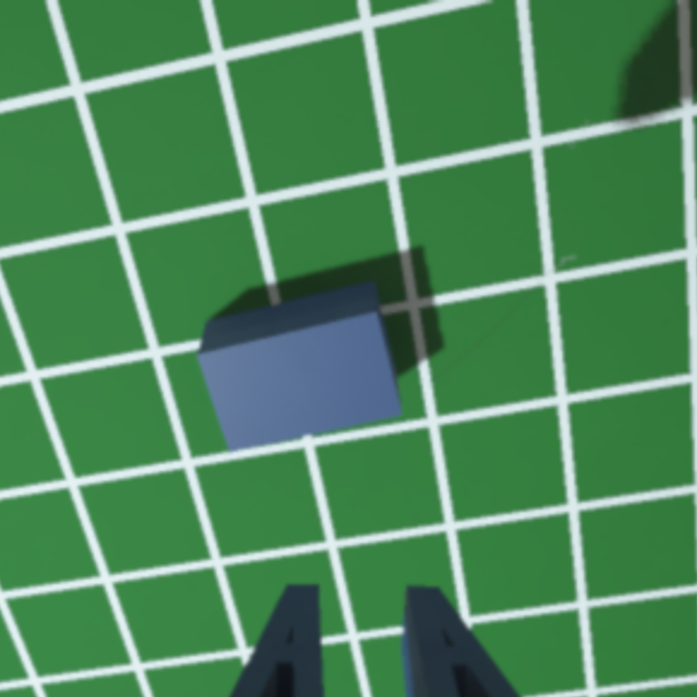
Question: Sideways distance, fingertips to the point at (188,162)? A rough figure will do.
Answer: It comes to 3 centimeters left.

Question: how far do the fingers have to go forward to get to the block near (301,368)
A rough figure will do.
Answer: Still 8 centimeters.

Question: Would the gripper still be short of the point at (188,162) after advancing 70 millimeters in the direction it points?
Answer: yes

